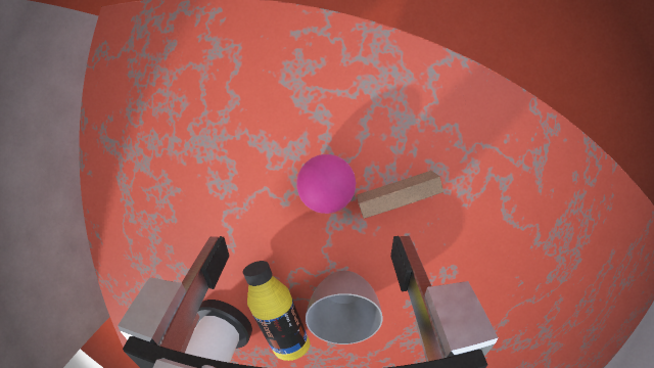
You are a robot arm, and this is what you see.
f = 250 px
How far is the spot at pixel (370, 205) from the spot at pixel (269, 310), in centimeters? 15 cm
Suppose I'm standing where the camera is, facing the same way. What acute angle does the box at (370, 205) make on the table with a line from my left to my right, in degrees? 20 deg
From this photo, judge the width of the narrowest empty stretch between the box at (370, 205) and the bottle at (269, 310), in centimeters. 11 cm
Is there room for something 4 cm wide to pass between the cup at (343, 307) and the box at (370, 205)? Yep
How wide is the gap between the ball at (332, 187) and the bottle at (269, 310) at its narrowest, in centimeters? 8 cm
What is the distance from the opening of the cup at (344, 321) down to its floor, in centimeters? 5 cm
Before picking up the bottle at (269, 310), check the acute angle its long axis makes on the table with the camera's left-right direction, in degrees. 77 deg
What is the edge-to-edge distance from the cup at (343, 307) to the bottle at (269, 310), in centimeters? 2 cm
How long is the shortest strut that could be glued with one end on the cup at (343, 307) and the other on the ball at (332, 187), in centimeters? 7 cm
